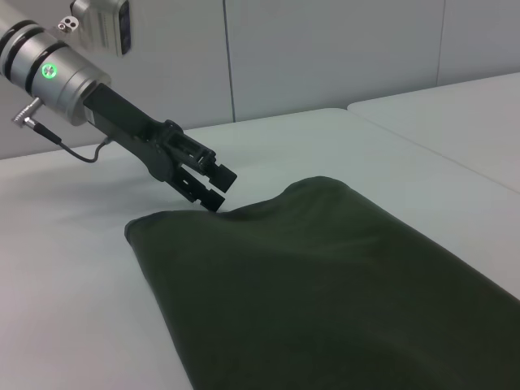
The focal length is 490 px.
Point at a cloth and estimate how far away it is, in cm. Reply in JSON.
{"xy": [325, 284], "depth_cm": 37.9}
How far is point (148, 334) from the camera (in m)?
0.356
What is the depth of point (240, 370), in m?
0.306
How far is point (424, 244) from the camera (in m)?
0.423
